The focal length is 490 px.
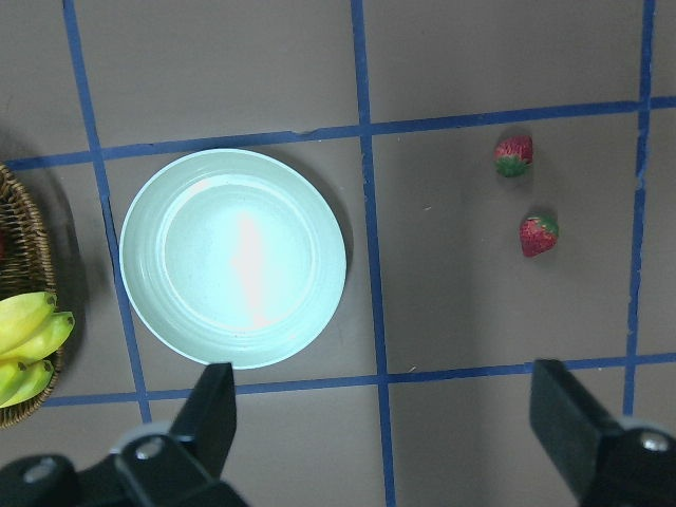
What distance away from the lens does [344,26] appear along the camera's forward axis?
408 mm

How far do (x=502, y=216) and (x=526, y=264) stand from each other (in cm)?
5.2

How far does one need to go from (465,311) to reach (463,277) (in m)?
0.033

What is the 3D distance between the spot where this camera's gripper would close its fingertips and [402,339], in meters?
0.318

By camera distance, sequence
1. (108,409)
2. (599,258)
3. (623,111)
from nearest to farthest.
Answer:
(623,111)
(599,258)
(108,409)

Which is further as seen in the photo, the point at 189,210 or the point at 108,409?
the point at 108,409

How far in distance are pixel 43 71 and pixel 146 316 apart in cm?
22.8

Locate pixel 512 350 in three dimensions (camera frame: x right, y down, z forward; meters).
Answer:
(0.159, 0.094, 0.473)

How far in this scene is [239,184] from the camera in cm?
43.0

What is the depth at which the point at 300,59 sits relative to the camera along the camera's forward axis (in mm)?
415

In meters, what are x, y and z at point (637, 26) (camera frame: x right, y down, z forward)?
(0.240, -0.186, 0.405)

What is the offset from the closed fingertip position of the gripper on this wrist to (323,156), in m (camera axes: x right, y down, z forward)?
(-0.031, -0.122, 0.273)

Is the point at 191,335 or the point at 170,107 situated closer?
the point at 170,107

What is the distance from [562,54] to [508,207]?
13.4 cm

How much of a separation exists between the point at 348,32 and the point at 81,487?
0.391 m

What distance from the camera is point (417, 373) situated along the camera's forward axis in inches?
18.88

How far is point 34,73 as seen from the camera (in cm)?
42.0

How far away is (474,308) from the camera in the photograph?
464 millimetres

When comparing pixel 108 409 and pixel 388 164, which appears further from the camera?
pixel 108 409

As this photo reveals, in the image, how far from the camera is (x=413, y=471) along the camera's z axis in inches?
19.89

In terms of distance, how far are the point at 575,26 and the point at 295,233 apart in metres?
0.291

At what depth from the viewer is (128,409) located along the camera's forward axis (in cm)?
49.3

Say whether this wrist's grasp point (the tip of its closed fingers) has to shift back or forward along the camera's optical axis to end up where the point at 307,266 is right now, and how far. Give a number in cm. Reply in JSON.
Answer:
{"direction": "forward", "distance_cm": 28.8}

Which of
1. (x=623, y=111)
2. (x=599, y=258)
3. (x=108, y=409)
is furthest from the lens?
(x=108, y=409)

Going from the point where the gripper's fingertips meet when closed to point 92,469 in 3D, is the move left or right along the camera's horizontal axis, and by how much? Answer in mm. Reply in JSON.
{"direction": "left", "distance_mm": 64}

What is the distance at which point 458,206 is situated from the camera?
44.2 cm

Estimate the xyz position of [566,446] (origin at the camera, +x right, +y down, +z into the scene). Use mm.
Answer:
(54, 48, 121)
